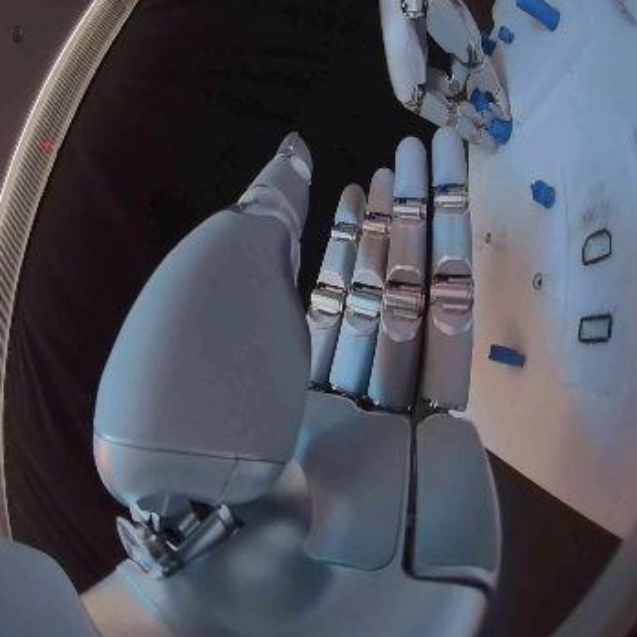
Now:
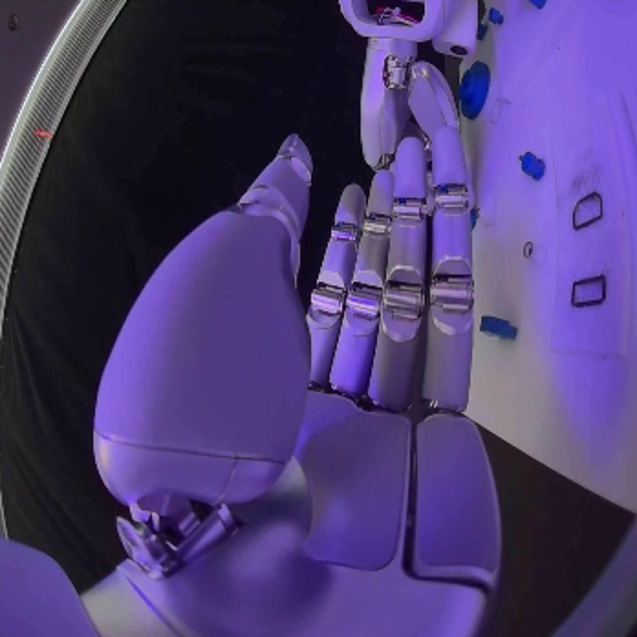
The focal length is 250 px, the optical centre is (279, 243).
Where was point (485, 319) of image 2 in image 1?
[494, 348]
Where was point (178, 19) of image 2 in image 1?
[183, 30]
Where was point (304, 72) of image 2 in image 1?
[310, 84]
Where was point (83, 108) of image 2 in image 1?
[88, 120]
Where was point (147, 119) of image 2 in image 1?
[153, 132]
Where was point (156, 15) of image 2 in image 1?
[160, 26]
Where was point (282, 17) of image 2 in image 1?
[287, 28]
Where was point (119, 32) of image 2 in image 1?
[124, 43]
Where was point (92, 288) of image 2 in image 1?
[99, 300]
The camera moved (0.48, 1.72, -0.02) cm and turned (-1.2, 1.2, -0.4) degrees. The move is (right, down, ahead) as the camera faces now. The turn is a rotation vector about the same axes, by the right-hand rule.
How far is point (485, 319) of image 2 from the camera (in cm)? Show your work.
In image 1: (494, 348)
Lens distortion: too large to triangulate
Estimated depth: about 13.9 cm
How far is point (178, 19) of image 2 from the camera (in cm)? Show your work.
In image 1: (183, 30)
Lens distortion: too large to triangulate
Estimated depth: about 81.5 cm
